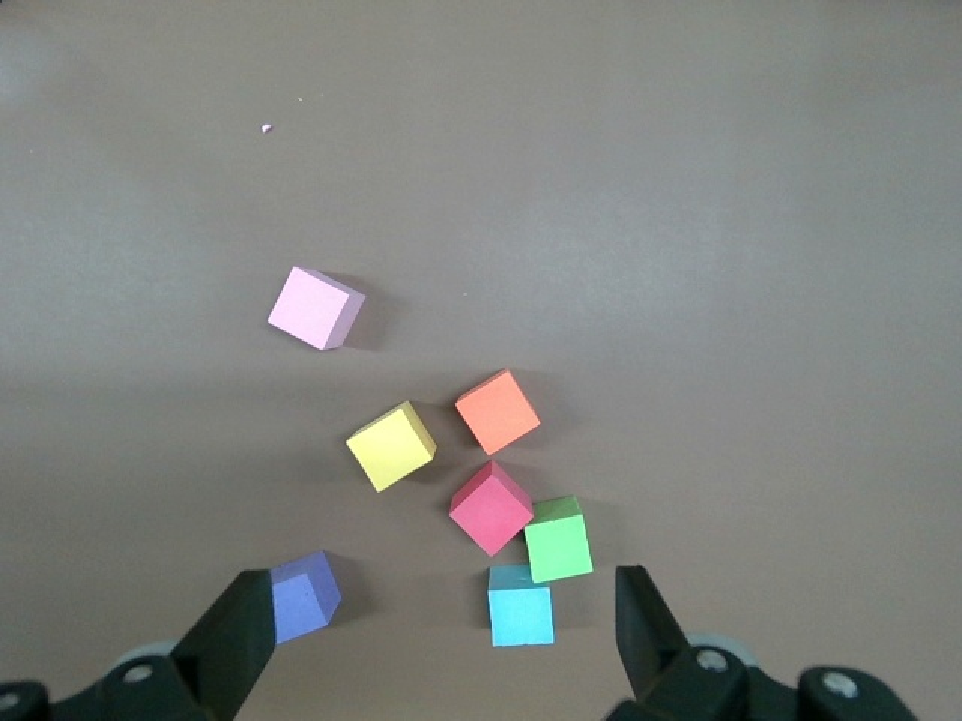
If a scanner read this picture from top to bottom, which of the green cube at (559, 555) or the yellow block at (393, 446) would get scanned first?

the yellow block

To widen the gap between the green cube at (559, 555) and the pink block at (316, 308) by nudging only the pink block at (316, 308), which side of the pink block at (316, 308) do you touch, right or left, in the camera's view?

right

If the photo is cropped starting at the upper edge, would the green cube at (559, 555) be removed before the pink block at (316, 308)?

no

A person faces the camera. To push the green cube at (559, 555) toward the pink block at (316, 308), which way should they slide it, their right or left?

right

